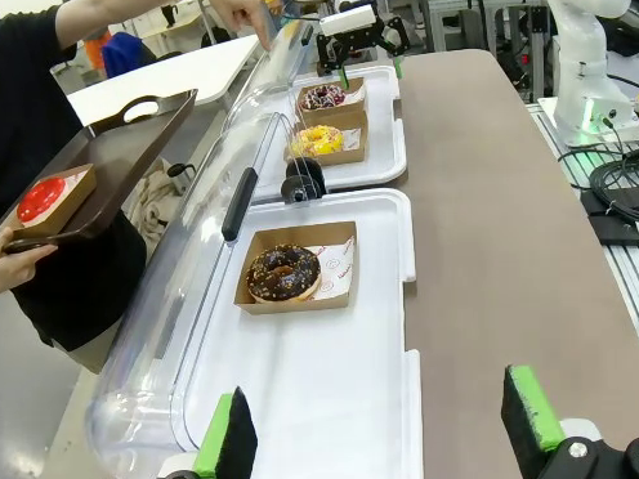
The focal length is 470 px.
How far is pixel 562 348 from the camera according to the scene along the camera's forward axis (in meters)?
0.437

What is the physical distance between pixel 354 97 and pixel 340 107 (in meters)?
0.100

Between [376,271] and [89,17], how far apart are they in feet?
1.951

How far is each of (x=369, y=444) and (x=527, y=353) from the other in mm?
190

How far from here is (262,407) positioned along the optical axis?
464mm

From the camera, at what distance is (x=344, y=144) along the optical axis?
32.07 inches

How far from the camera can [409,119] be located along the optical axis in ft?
2.779

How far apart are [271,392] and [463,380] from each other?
0.658 ft

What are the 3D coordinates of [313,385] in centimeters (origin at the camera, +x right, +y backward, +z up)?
(-0.7, -47.1, -15.2)

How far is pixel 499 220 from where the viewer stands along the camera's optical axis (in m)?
0.596

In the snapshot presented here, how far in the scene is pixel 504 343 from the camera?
0.460m

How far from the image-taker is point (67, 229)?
534 mm

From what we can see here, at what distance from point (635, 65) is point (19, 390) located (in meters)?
3.253

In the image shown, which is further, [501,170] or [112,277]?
[112,277]

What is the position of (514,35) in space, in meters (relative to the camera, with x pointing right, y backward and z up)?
(1.129, -2.391, 1.201)

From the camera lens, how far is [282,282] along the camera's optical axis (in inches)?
21.95

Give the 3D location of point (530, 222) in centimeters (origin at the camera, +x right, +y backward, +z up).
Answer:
(28.1, -58.1, 2.5)

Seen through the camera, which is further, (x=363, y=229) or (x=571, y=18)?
(x=571, y=18)

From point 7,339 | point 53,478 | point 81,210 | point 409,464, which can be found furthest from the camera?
point 7,339

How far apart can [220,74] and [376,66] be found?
52.8 cm

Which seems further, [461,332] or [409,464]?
[461,332]

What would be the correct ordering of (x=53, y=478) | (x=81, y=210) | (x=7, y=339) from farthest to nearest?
(x=7, y=339), (x=53, y=478), (x=81, y=210)

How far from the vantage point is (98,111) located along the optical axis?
1.436 m
